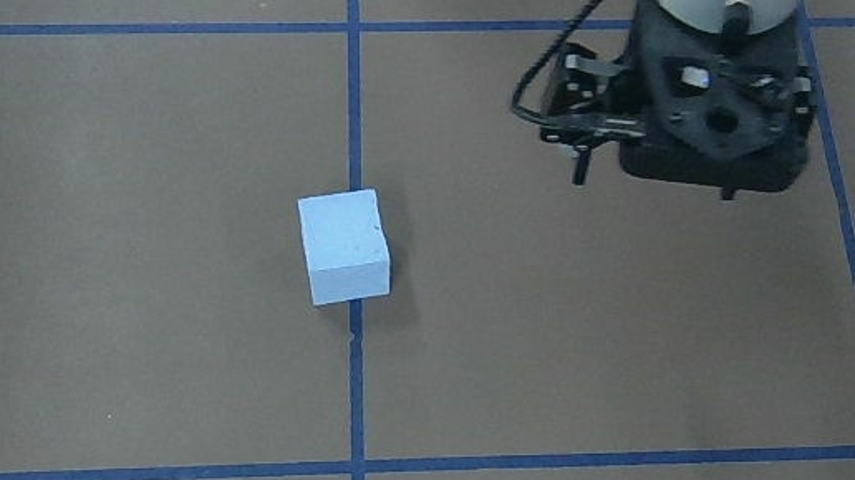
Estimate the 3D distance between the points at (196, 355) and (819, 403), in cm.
47.4
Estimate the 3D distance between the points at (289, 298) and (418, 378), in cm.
11.9
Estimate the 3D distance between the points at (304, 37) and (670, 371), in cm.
42.3
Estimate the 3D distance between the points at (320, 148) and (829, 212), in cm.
42.2
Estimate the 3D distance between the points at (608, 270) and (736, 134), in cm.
38.9
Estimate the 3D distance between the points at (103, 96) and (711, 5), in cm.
59.2
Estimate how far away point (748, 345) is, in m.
0.888
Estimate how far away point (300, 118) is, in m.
0.957
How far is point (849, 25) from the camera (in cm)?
102.2
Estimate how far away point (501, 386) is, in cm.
86.6
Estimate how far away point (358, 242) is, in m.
0.844
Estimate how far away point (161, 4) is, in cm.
100.4
